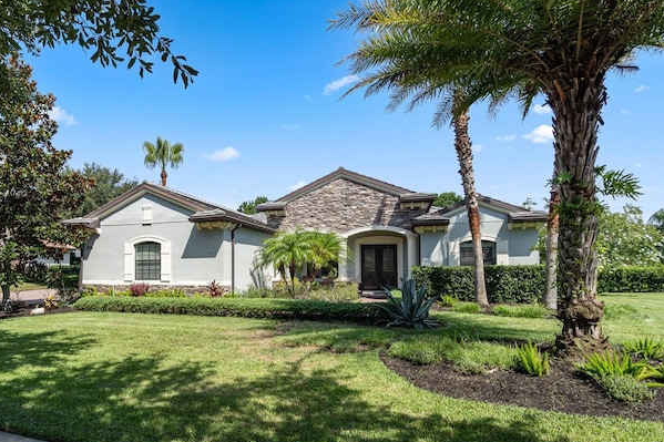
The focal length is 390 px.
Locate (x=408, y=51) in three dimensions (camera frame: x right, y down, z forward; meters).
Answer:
(1.37, -3.02, 6.95)

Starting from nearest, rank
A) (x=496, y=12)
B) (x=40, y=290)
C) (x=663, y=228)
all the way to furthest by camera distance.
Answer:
(x=496, y=12)
(x=40, y=290)
(x=663, y=228)

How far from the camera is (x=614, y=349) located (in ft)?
19.7

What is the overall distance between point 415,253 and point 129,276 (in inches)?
511

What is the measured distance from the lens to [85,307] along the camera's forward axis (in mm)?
14017

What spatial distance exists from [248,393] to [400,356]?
107 inches

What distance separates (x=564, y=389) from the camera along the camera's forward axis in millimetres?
4709

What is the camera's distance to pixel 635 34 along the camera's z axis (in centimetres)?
559

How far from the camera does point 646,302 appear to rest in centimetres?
1513

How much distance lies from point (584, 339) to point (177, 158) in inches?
1226

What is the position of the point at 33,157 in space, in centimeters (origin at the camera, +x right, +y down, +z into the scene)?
(-1043, -220, 1352)

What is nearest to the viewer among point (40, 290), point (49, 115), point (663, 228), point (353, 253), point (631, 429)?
point (631, 429)

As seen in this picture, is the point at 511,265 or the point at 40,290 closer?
the point at 511,265

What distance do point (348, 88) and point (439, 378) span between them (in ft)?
24.5

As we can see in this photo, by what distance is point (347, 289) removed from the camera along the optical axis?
16.9m

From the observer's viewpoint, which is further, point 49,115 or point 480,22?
point 49,115

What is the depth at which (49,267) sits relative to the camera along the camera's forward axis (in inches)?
568

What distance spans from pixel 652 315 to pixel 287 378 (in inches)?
470

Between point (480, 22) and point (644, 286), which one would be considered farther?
point (644, 286)

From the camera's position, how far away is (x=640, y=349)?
583 cm

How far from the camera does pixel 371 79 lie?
30.0 ft

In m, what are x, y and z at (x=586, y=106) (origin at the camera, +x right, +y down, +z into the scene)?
(3.83, -1.71, 5.84)

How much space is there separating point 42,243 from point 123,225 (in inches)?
145
